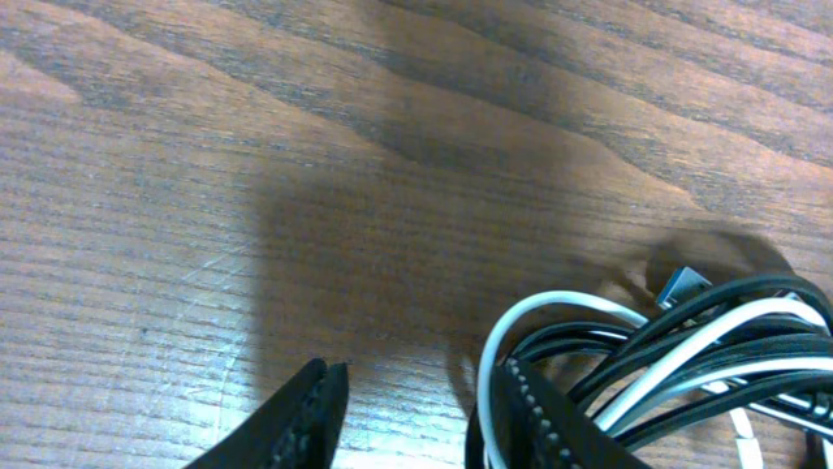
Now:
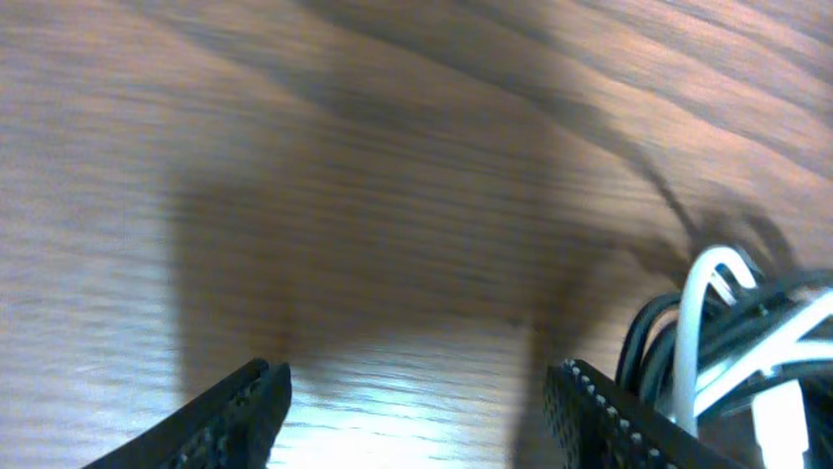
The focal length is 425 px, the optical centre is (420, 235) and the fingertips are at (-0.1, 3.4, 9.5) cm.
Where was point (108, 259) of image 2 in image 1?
[209, 293]
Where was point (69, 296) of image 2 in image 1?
[179, 327]
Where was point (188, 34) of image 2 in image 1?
[279, 94]
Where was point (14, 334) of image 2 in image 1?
[137, 358]
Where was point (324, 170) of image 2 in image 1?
[392, 207]
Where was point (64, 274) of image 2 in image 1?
[175, 305]
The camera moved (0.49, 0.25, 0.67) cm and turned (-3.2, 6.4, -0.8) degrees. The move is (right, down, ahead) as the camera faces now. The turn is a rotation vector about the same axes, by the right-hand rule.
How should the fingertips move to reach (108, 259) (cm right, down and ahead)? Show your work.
In image 1: (209, 293)
Lens distortion: small
Without the rotation = (209, 293) rotated by (3.2, -6.4, 0.8) degrees = (147, 268)
Parallax in x = 147 − 108 = 39 px
Pixels from centre = 147 − 420 = -273 px
Depth = (focal length × move right − pixels from centre × move ahead) / parallax = (425 × 0.49 − (-273) × 0.67) / 39 = (208.25 − (-182.91)) / 39 = 391.16 / 39 = 10.0 cm
Right of the camera ≈ -7.5 cm
Down from the camera ≈ 0.6 cm
From the fingertips = (right, down, depth) − fingertips = (-7.5, 0.6, 10.0) − (-0.1, 3.4, 9.5) = (-7.4, -2.8, 0.5) cm
Would closing now pinch that exact spot? no
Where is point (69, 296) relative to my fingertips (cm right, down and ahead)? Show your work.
In image 1: (179, 327)
Lens distortion: small
Without the rotation = (179, 327) rotated by (3.2, -6.4, 0.8) degrees = (114, 304)
Parallax in x = 114 − 69 = 45 px
Pixels from centre = 114 − 420 = -306 px
Depth = (focal length × move right − pixels from centre × move ahead) / parallax = (425 × 0.49 − (-306) × 0.67) / 45 = (208.25 − (-205.02)) / 45 = 413.27 / 45 = 9.2 cm
Right of the camera = (x − centre x) × depth / focal length = (69 − 420) × 9.2 / 425 = -7.6 cm
Down from the camera = (y − centre y) × depth / focal length = (296 − 235) × 9.2 / 425 = 1.3 cm
From the fingertips = (right, down, depth) − fingertips = (-7.6, 1.3, 9.2) − (-0.1, 3.4, 9.5) = (-7.5, -2.1, -0.3) cm
Would closing now pinch that exact spot? no
